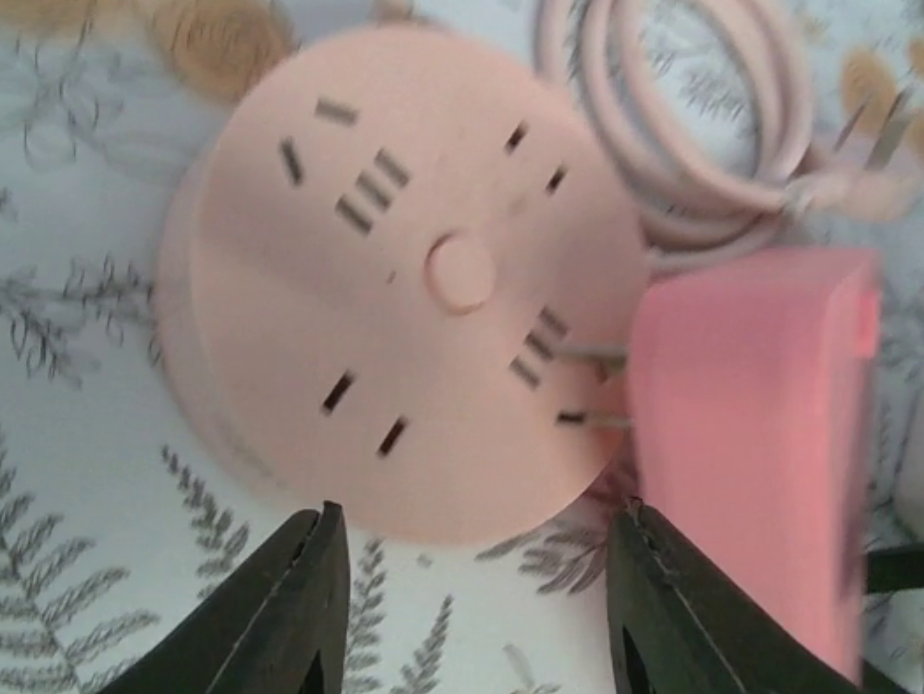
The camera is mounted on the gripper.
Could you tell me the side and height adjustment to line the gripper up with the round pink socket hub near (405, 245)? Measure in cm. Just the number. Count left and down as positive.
(1.3, -1.7)

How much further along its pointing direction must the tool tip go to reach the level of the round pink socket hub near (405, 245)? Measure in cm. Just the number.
5.8

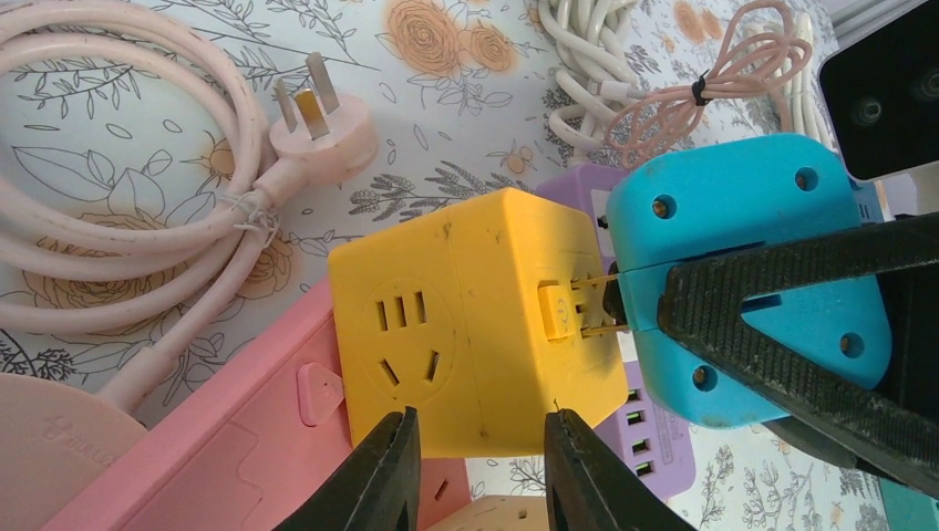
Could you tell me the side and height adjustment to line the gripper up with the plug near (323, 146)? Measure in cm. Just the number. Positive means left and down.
(5.3, -3.9)

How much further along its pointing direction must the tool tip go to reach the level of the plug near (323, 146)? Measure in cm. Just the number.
9.0

